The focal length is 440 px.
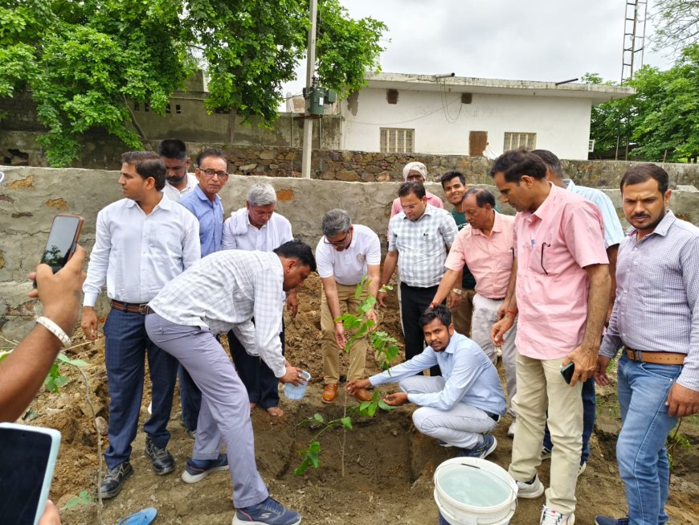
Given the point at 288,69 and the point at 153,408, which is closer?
the point at 153,408

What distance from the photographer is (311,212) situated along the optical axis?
4.55m

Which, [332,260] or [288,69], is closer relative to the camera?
[332,260]

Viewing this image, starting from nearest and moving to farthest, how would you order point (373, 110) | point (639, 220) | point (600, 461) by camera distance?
point (639, 220)
point (600, 461)
point (373, 110)

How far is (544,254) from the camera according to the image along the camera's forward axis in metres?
2.26

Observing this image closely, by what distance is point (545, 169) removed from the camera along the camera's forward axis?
7.47 ft

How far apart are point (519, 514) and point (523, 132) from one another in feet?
51.6

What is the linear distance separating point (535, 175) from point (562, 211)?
226 mm

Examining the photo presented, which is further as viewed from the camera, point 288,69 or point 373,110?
point 373,110

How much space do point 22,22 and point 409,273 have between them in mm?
10224

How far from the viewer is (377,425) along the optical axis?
3.61 m

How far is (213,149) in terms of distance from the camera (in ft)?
11.2

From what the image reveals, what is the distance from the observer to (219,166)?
3221mm

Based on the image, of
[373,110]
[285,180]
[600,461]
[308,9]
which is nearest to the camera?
[600,461]

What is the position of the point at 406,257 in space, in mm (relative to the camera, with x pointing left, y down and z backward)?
(-471, -40, -3613)

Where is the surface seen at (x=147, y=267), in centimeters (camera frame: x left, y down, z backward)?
(122, 3, -267)

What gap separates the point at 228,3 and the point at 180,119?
3.50 m

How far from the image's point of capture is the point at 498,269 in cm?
319

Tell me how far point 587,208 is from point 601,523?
1.69 meters

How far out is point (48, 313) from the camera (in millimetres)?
1146

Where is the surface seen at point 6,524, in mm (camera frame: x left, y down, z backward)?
(704, 537, -903)

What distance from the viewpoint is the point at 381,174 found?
35.2 feet

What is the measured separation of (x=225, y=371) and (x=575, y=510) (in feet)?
6.94
